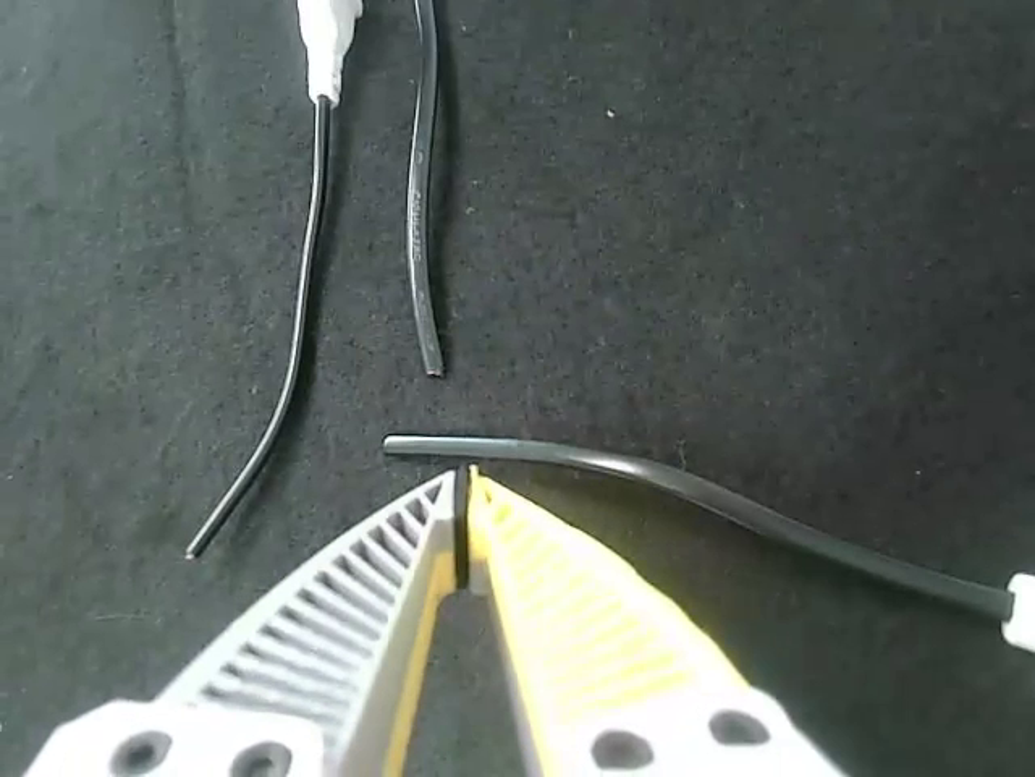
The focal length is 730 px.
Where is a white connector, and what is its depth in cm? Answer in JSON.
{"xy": [1019, 630], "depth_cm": 13.1}
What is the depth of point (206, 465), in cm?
19.3
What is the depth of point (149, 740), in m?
0.071
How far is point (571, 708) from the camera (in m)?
0.079
